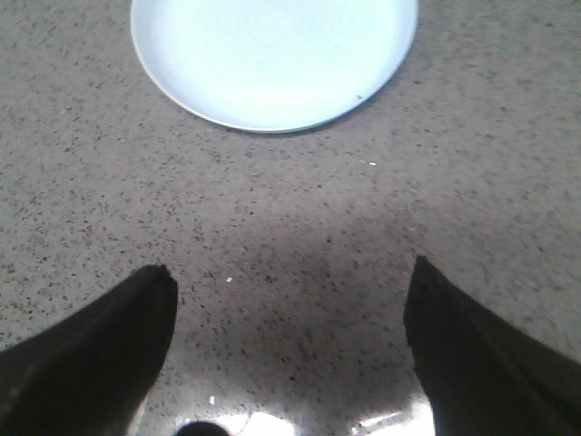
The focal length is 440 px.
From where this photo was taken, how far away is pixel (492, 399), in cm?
About 7.6 centimeters

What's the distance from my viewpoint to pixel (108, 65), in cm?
About 31.0 centimeters

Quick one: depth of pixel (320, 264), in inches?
About 9.9 inches

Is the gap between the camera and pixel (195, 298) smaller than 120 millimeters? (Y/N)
N

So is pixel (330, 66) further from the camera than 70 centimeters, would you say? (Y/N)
N

